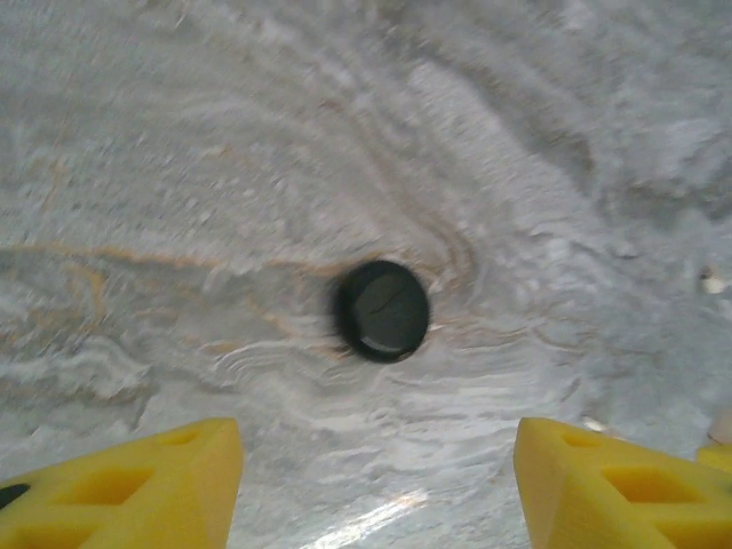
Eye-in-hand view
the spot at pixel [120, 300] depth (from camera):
170 millimetres
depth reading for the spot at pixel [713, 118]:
481 millimetres
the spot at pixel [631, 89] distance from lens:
401 millimetres
